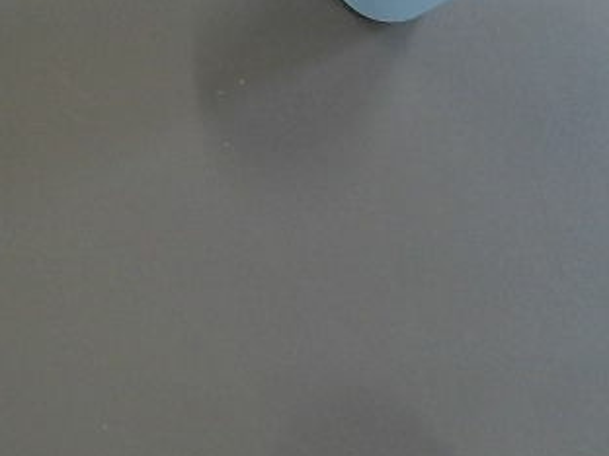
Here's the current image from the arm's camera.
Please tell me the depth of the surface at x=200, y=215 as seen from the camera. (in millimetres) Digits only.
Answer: 376
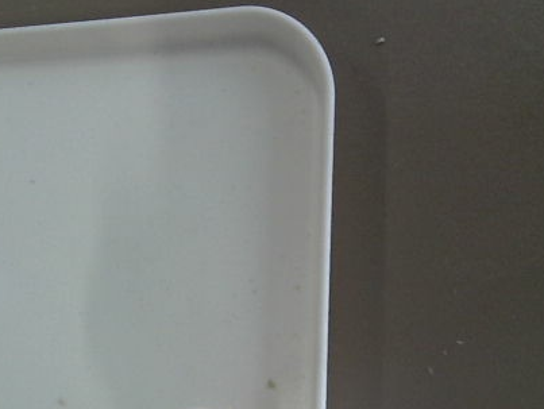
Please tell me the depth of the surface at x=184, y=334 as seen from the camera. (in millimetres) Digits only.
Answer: 239
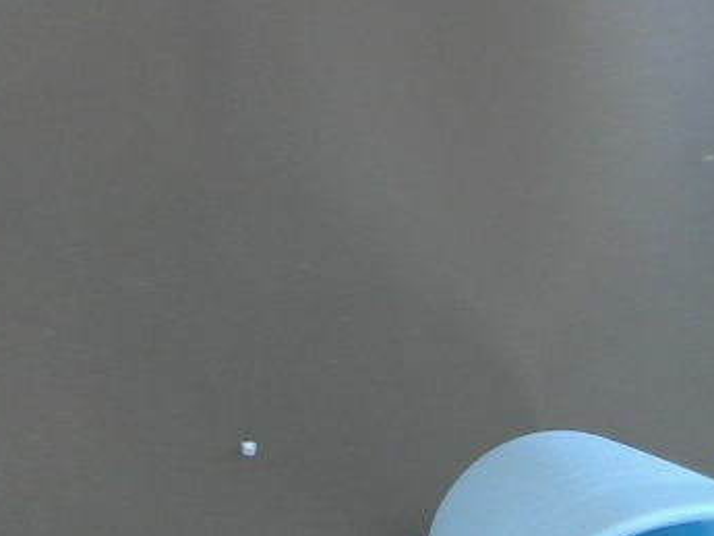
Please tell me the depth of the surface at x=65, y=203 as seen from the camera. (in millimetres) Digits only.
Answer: 256
